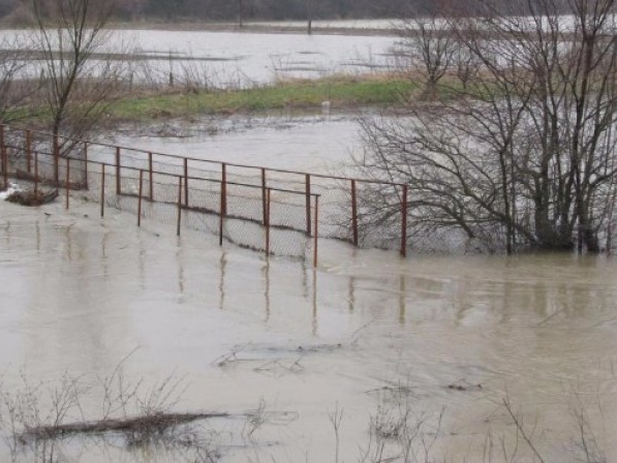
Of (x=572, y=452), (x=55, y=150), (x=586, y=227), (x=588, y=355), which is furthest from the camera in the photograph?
(x=55, y=150)

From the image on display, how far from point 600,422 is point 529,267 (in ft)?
25.5

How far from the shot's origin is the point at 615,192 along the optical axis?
62.2 ft

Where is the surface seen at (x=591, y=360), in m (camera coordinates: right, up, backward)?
(3.41, -1.55, -12.88)

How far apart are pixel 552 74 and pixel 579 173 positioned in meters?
1.86

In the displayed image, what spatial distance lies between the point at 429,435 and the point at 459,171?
10022mm

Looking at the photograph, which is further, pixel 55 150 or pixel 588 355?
pixel 55 150

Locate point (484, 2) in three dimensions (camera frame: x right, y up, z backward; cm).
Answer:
(322, 420, -1958)

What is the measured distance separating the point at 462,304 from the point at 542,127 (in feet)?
17.1

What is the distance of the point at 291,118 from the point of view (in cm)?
4406

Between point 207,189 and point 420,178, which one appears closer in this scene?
point 420,178

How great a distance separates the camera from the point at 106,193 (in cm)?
2441

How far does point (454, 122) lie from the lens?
64.3ft

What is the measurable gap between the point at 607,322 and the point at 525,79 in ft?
19.9

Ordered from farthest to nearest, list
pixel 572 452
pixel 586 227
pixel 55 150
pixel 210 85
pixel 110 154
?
pixel 210 85 > pixel 110 154 > pixel 55 150 > pixel 586 227 > pixel 572 452

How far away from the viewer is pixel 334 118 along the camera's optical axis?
43999mm

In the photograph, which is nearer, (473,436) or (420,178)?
(473,436)

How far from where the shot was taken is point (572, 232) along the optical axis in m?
19.5

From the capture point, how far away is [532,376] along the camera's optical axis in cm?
1218

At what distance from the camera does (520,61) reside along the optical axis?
19111 mm

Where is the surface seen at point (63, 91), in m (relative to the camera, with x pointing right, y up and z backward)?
(-6.93, 3.96, -29.95)

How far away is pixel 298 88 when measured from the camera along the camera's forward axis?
50.7 m

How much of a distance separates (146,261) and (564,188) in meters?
7.61
